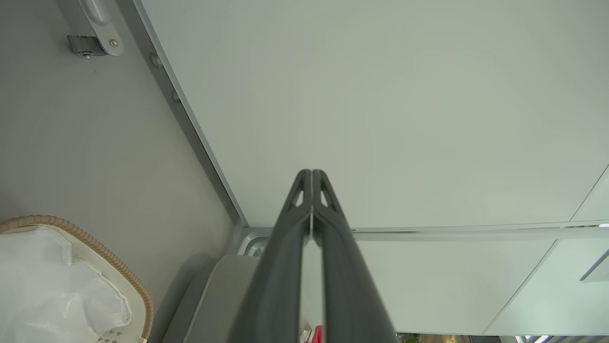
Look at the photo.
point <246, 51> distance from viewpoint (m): 0.53
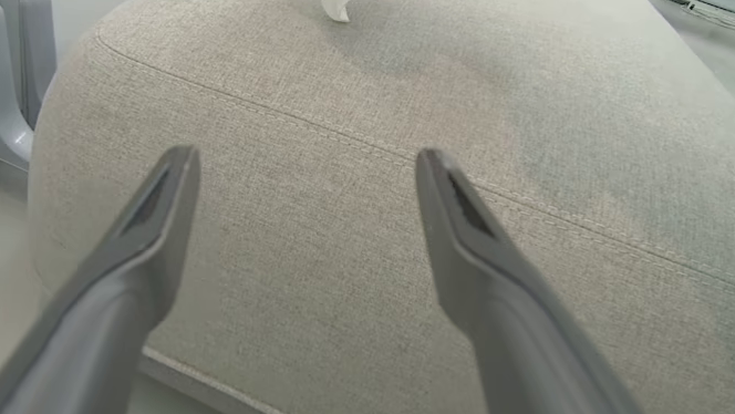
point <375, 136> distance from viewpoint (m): 0.31
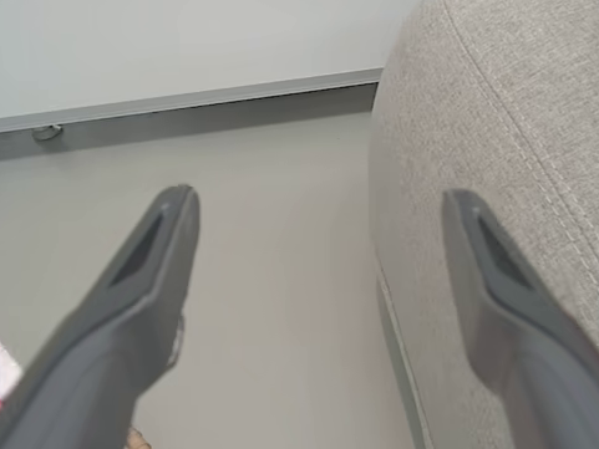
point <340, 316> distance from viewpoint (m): 0.60
